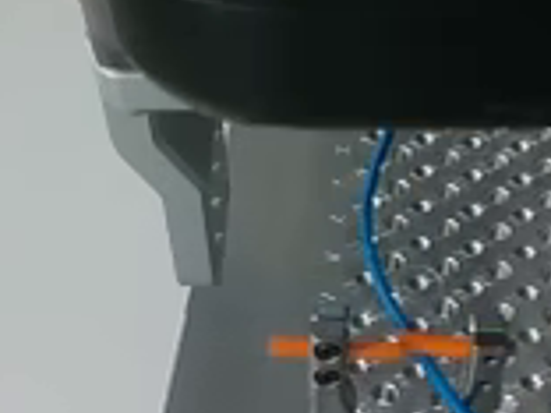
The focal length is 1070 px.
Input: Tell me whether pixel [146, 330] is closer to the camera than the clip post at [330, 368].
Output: no
